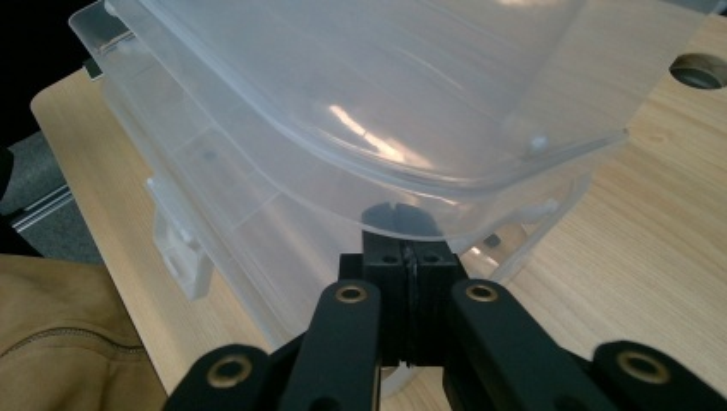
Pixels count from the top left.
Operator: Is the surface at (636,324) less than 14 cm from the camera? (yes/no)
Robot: No.
